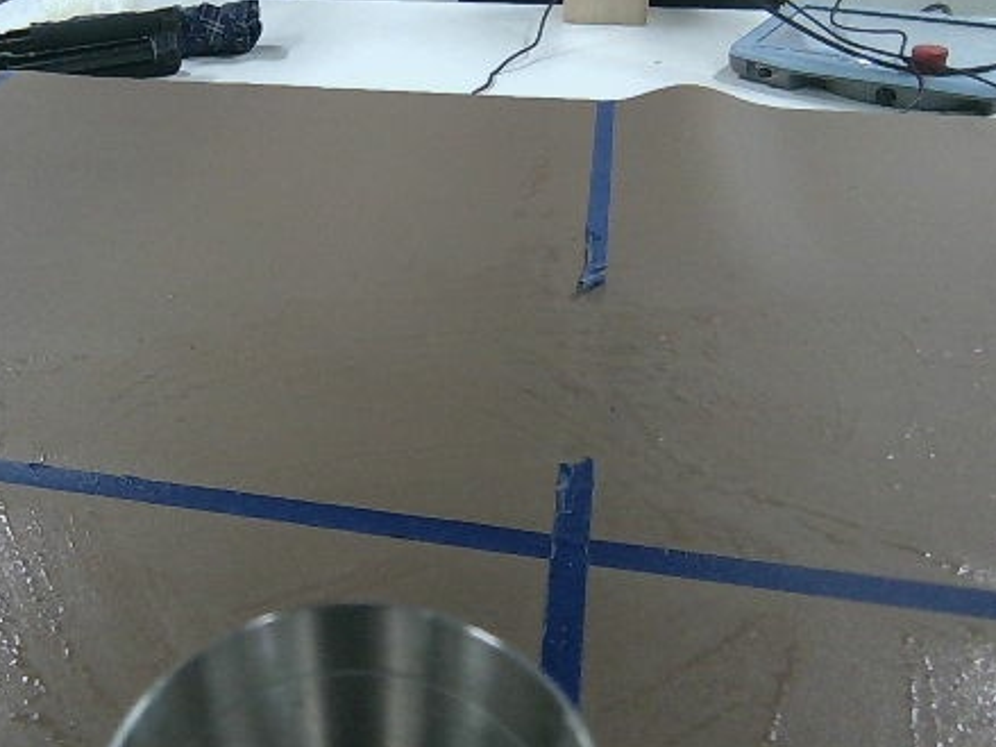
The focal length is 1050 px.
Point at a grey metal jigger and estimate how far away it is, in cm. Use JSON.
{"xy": [325, 714], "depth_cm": 12.4}
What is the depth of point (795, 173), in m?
0.526
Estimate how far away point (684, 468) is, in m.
0.322
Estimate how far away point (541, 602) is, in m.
0.275
